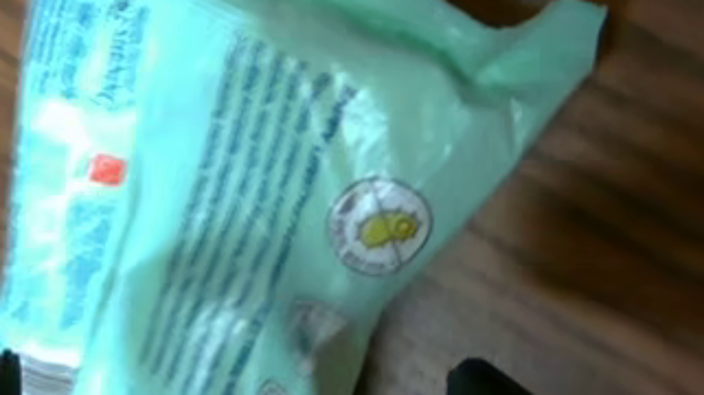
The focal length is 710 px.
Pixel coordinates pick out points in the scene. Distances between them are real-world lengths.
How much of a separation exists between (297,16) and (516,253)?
0.051 meters

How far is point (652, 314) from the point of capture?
112 mm

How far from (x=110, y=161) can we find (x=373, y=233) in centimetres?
4.2

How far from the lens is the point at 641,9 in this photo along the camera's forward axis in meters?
0.100

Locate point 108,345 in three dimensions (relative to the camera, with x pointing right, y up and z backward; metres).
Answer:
(-0.040, -0.024, -0.114)

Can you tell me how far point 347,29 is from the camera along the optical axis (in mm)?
91

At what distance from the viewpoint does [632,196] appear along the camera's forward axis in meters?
0.108

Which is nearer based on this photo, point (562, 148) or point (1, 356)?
point (1, 356)

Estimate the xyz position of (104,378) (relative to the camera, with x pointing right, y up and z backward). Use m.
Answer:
(-0.041, -0.030, -0.117)

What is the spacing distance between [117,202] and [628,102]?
0.248 feet

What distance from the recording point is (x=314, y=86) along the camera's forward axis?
8.9cm

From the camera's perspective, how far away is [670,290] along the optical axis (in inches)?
4.35

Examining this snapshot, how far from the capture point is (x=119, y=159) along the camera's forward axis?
0.344 feet

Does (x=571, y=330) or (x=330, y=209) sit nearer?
(x=330, y=209)

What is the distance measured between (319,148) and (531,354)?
52mm

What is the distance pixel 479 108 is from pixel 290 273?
0.034 meters

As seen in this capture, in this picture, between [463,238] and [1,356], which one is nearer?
[1,356]

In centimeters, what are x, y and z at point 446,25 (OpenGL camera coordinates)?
(1.2, 2.3, -9.5)

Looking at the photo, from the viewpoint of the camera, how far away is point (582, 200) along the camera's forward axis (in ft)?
0.360

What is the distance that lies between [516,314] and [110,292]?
0.064 m

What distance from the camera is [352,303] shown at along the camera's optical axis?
0.334ft
